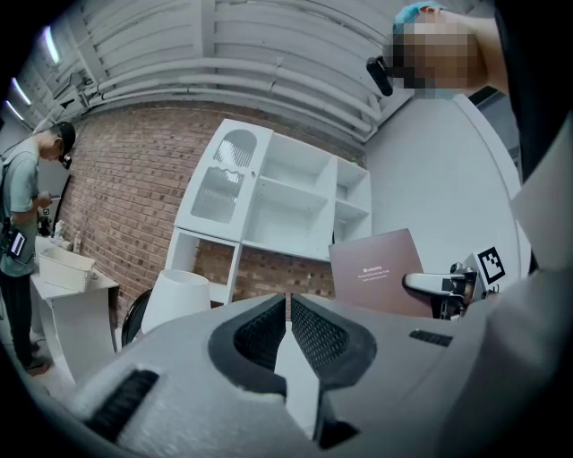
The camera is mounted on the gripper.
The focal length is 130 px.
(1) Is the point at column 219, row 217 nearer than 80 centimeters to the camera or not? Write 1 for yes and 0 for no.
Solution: 1
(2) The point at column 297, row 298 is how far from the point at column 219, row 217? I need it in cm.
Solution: about 52.7 centimeters
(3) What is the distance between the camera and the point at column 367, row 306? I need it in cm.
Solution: about 18.0 centimeters
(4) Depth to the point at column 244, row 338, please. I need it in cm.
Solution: about 5.8 centimeters
